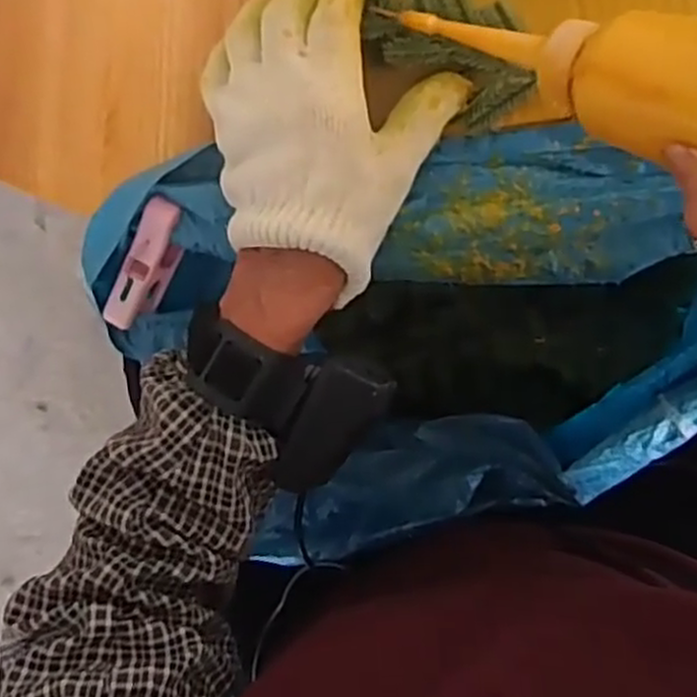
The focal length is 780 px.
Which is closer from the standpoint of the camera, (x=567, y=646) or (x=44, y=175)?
(x=567, y=646)

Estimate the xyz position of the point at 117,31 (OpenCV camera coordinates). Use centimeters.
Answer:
(-11.6, -16.0, 39.7)

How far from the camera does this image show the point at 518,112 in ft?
1.19

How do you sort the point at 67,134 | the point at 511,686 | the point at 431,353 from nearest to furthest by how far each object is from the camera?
1. the point at 511,686
2. the point at 67,134
3. the point at 431,353

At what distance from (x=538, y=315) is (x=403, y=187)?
0.649 ft

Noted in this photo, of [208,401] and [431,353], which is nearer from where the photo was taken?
[208,401]

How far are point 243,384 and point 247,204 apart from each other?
80 mm

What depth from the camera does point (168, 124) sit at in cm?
39.8

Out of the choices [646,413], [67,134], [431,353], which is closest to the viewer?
[67,134]

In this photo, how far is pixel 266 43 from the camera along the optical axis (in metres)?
0.34

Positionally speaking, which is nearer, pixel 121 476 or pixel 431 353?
pixel 121 476

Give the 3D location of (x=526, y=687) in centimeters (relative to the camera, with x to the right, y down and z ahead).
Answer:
(6.9, 13.1, 30.2)

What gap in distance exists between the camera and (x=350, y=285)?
355 mm

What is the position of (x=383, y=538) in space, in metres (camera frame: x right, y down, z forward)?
(0.023, 0.126, 0.519)

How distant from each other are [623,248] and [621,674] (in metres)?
0.18

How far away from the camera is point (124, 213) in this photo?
1.276 ft

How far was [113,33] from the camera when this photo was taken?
39.8 centimetres

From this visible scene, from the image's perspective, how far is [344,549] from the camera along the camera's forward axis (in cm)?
51.9

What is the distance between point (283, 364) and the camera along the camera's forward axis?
35.3cm

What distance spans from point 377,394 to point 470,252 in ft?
0.28

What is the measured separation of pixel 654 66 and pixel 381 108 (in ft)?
0.42

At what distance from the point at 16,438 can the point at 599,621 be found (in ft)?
3.51

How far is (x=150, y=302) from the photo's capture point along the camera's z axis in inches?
16.70
